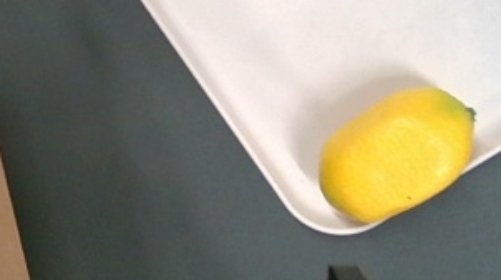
The small yellow fruit measures 2 inches across.
The estimated length of the small yellow fruit is 3 inches.
The estimated depth of the small yellow fruit from the camera is 12 inches.
